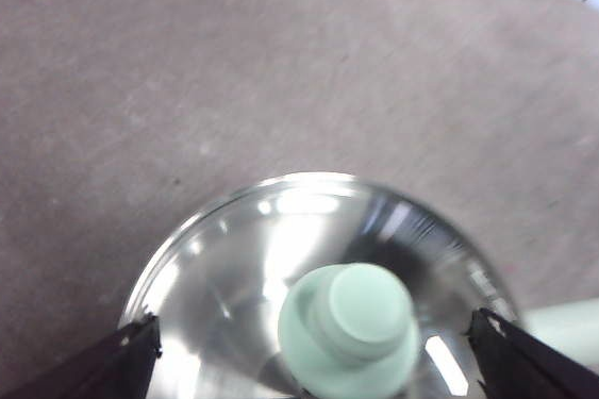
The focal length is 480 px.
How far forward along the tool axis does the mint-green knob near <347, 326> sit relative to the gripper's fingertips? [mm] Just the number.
20
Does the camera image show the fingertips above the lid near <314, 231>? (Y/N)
N.
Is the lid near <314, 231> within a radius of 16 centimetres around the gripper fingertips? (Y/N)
Y.
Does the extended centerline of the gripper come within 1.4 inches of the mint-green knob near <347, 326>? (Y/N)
Y.
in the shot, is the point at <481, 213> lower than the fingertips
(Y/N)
N.
